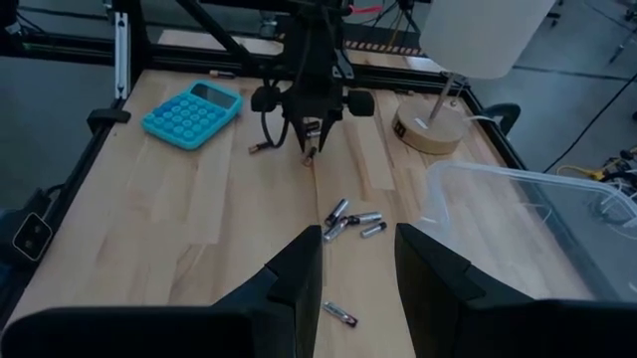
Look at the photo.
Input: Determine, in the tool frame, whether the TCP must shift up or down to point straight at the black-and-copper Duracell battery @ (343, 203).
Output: down
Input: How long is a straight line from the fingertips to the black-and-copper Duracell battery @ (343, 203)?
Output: roughly 38.2 cm
